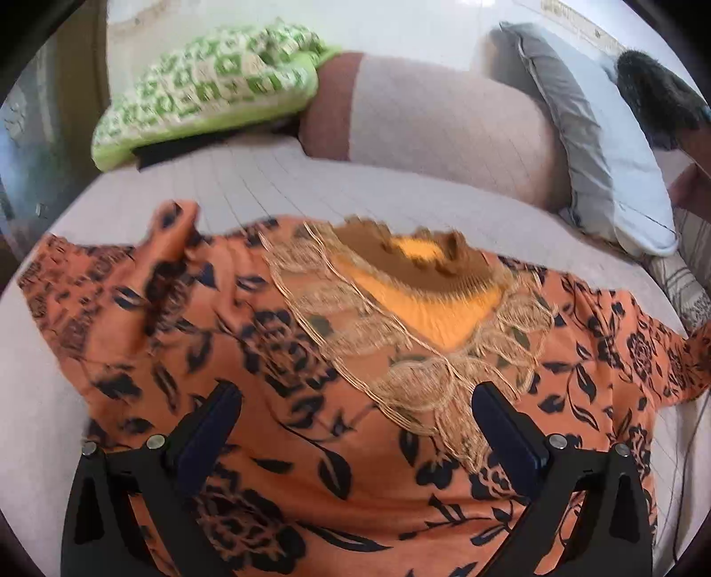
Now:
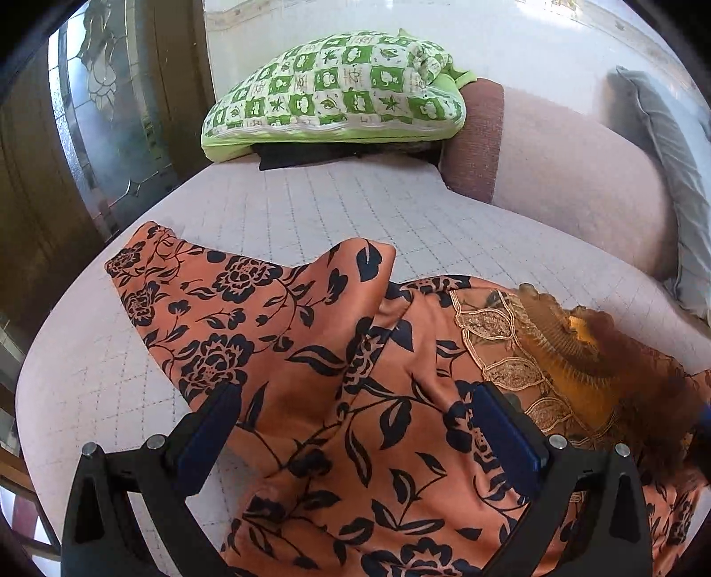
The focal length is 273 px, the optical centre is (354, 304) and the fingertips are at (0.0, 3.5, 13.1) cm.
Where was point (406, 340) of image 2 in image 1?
[210, 280]
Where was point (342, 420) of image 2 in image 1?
[153, 354]
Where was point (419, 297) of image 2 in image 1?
[221, 241]
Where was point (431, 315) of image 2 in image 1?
[233, 255]
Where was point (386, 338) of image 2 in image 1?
[194, 281]
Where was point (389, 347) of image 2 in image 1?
[198, 289]
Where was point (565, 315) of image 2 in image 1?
[394, 237]
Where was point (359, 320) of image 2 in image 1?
[157, 263]
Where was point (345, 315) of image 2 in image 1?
[146, 261]
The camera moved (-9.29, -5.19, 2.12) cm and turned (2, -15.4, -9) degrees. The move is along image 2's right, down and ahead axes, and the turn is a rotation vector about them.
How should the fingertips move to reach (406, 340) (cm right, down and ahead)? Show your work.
In image 1: (210, 280)
Lens distortion: too large to triangulate
Depth by eye ≈ 19.8 cm
Right of the camera = (x - centre x) × depth / focal length = (406 - 354) × 19.8 / 273 = 3.8 cm
Down from the camera = (y - centre y) × depth / focal length = (340 - 304) × 19.8 / 273 = 2.6 cm
Offset = (right, down, depth) - fingertips = (3.8, 2.6, 19.8) - (0.0, 3.5, 13.1) = (3.8, -0.9, 6.7) cm
Between the fingers? no
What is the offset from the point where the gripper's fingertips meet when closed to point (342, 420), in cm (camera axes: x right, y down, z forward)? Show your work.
In image 1: (153, 354)
Lens distortion: too large to triangulate
Depth by eye ≈ 16.2 cm
Right of the camera ≈ -0.8 cm
Down from the camera ≈ 7.4 cm
Offset = (right, down, depth) - fingertips = (-0.8, 7.4, 16.2) - (0.0, 3.5, 13.1) = (-0.8, 3.9, 3.1) cm
Between the fingers? no
